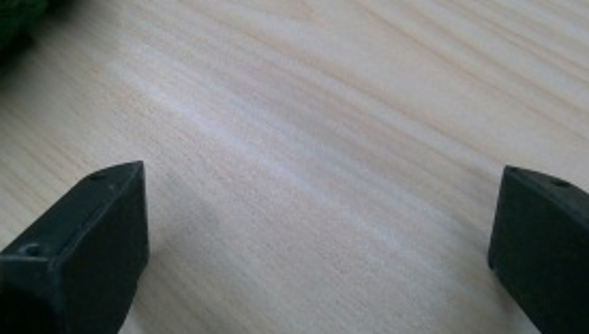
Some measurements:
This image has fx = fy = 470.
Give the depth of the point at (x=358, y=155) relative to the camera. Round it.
12 cm.
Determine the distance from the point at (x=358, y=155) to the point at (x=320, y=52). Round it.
3 cm.
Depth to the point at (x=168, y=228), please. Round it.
11 cm.
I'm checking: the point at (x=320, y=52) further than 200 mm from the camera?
No.
